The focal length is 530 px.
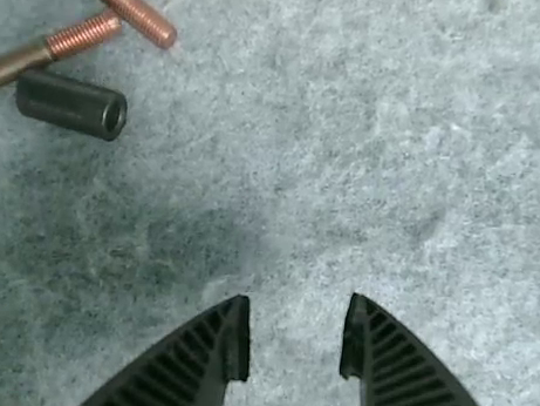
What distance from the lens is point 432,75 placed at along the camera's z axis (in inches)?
7.67

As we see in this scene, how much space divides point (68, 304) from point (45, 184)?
0.146 ft

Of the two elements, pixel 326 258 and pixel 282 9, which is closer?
pixel 326 258

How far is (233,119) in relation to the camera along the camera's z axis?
0.20 metres

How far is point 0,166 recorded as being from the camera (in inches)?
7.78

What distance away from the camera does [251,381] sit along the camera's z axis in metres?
0.18

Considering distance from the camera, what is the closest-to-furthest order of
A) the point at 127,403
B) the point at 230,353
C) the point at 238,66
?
1. the point at 127,403
2. the point at 230,353
3. the point at 238,66

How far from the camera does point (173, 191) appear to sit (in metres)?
0.19

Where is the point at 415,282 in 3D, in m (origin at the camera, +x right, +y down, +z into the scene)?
(0.049, 0.027, 0.178)

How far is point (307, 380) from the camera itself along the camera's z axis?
175 mm

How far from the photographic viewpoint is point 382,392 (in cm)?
9.3

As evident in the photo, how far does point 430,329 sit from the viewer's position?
17.5 cm

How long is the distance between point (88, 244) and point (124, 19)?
0.09 metres

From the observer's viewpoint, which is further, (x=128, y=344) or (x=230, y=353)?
(x=128, y=344)

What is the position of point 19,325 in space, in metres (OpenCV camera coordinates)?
(-0.086, 0.042, 0.185)

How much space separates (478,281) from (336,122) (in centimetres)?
7.4

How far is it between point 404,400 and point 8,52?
18.4 centimetres

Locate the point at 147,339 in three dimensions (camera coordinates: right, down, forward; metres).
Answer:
(-0.042, 0.046, 0.180)

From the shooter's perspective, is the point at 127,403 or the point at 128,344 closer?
the point at 127,403

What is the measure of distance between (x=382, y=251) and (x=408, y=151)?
3.8cm

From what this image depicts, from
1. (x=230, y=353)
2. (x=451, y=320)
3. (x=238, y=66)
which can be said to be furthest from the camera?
(x=238, y=66)

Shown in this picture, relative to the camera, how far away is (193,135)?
0.642 feet
